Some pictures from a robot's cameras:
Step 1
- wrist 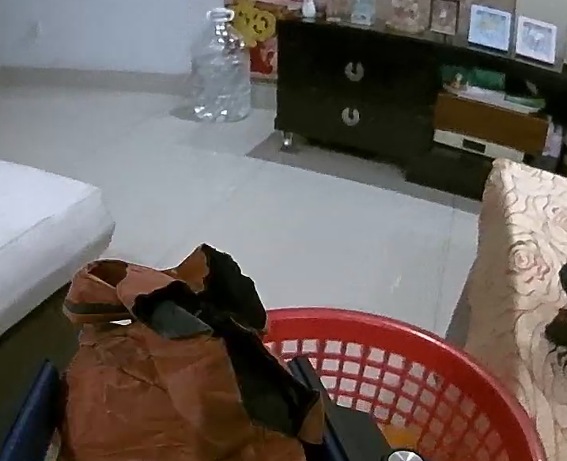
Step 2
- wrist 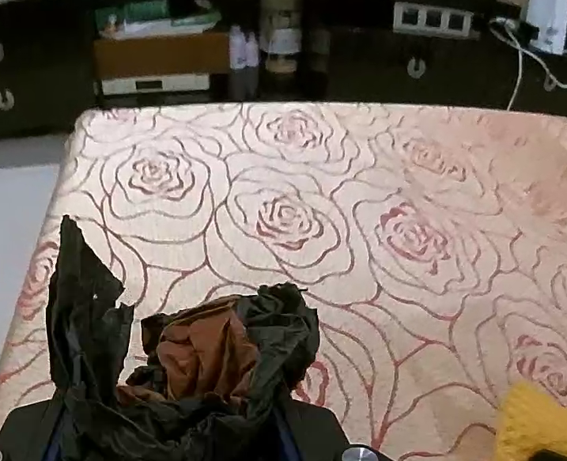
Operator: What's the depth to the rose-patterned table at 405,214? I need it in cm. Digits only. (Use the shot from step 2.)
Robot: 37.8
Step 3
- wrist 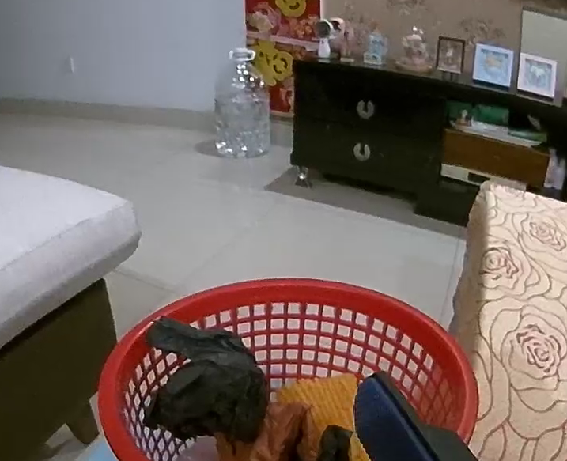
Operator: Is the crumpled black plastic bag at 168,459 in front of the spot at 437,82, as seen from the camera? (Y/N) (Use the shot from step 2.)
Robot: Y
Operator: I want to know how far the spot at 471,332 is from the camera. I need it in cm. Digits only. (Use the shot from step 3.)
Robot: 42.8
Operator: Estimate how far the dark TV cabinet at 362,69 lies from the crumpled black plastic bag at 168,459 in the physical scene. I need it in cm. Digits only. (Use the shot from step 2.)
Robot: 124.4
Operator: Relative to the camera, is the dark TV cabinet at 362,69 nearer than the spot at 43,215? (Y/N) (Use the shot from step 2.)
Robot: N
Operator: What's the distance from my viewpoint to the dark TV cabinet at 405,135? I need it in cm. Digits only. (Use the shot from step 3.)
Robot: 149.4
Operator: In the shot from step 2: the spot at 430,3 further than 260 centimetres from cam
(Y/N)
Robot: N
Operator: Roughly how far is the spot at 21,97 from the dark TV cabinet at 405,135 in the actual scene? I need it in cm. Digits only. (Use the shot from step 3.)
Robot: 245.9
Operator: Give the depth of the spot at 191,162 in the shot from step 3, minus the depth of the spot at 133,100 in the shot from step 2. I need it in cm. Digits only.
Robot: 64.9
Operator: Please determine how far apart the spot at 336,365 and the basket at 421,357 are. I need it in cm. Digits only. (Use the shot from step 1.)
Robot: 5.3
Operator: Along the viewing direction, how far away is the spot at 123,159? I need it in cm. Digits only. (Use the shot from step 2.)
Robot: 41.8
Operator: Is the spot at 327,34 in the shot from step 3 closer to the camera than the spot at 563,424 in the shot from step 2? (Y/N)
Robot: N
